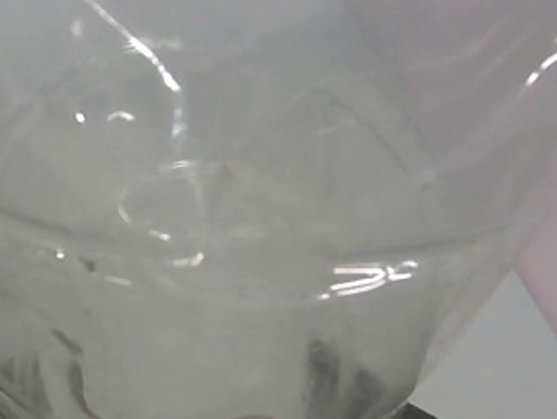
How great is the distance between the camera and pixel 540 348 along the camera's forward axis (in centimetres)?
62.4

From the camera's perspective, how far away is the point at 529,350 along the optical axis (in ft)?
2.014

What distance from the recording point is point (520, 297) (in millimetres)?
645

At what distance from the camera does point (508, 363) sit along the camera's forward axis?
0.589 meters

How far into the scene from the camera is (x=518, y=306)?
0.636 meters

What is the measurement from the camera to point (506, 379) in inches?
22.69
